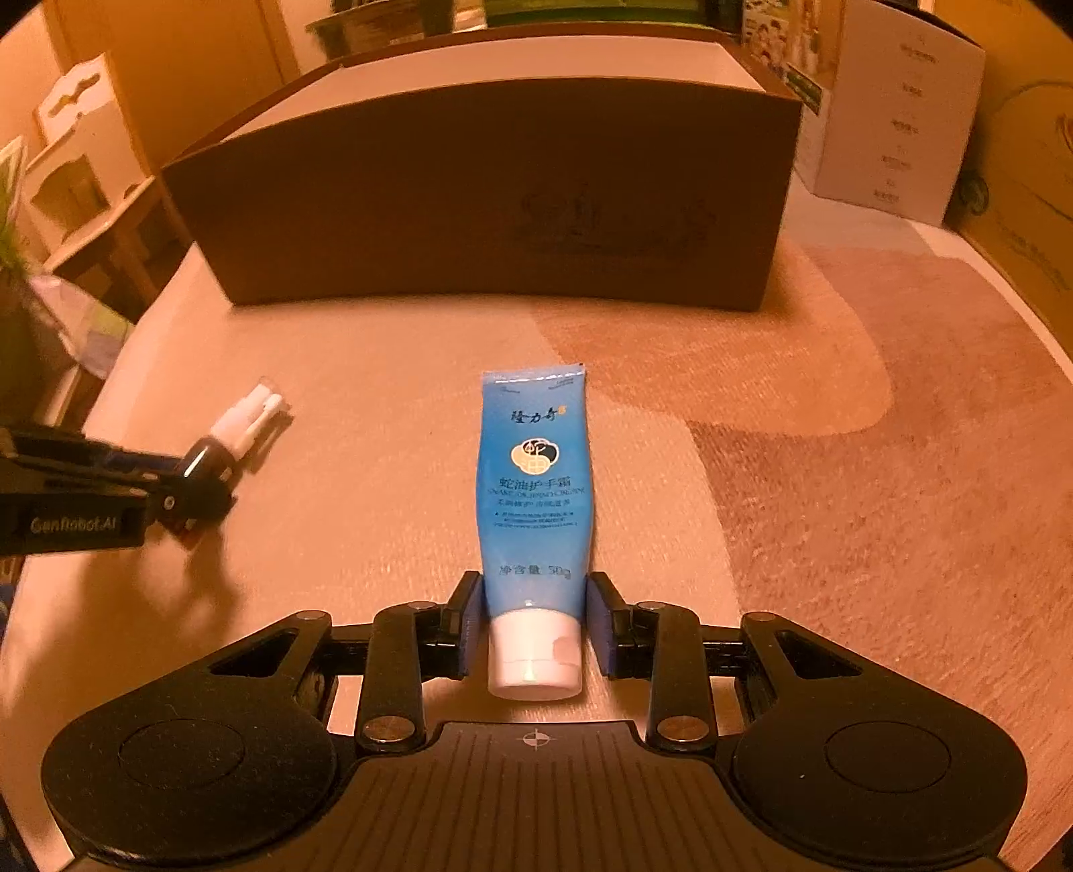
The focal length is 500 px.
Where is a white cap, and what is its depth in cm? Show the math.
Location: (534, 655)
Edges: (489, 654), (581, 654)
Size in the image = 581 − 489 = 92 px
True size ≈ 2.5 cm
Distance = focal length × true size ÷ size in the image = 500 × 2.5 ÷ 92 = 13.6 cm
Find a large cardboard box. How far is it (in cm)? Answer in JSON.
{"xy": [516, 158], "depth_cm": 18.9}
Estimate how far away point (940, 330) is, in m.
0.223
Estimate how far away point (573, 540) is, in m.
0.146
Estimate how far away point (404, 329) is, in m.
0.253
